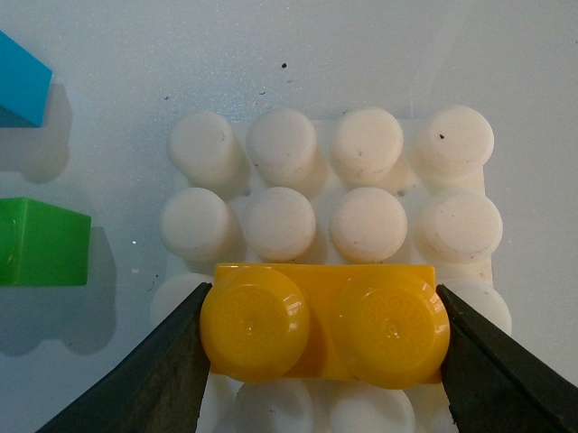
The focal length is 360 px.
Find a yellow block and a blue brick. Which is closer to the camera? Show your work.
Yellow block: pixel (325, 334), depth ≈ 8.9 cm
Blue brick: pixel (21, 85), depth ≈ 15.8 cm
Comparison: 8.9 < 15.8
Closer: yellow block
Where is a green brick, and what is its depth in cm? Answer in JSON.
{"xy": [41, 242], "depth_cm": 12.9}
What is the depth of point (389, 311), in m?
0.076
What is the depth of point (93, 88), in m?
0.170
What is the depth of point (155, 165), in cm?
15.9
